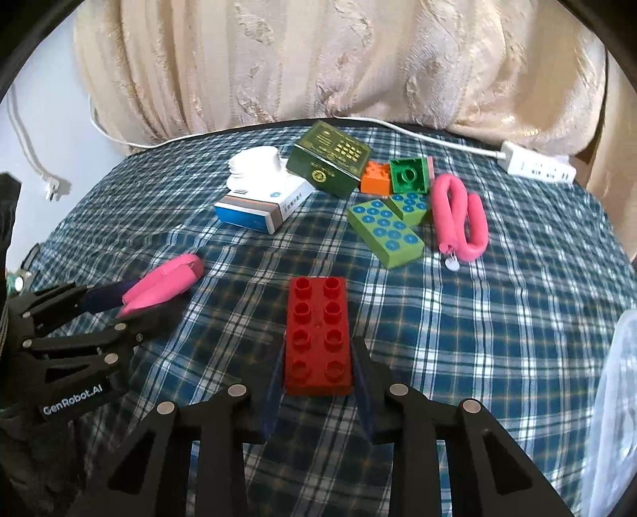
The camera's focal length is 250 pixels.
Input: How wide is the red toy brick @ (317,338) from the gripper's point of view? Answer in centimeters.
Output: About 2.9 centimetres
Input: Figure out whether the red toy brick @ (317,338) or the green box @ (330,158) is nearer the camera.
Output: The red toy brick
